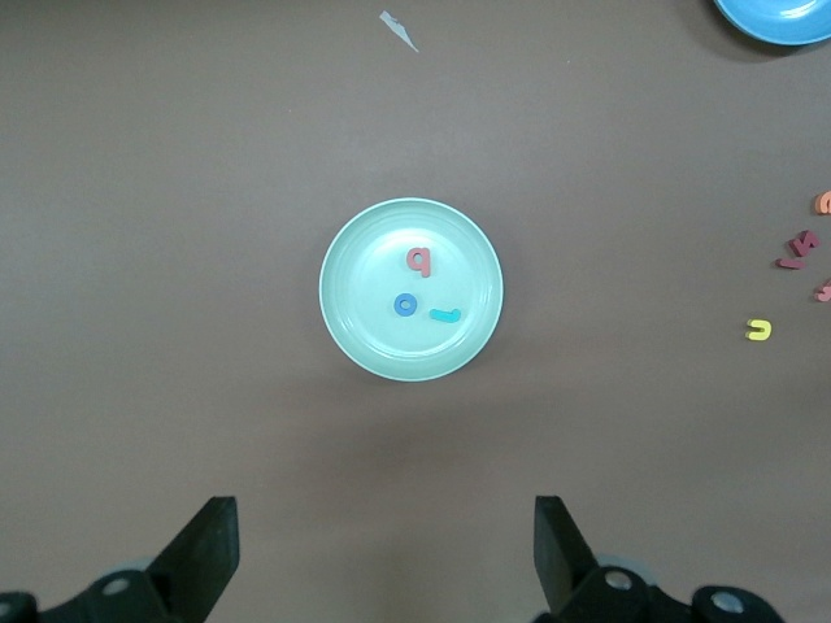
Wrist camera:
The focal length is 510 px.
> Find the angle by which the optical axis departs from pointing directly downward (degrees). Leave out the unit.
8
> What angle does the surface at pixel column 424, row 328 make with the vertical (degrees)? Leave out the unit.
87
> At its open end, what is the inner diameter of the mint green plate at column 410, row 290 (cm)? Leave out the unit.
18.6
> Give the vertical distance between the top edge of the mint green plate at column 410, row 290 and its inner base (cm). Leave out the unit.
2.1
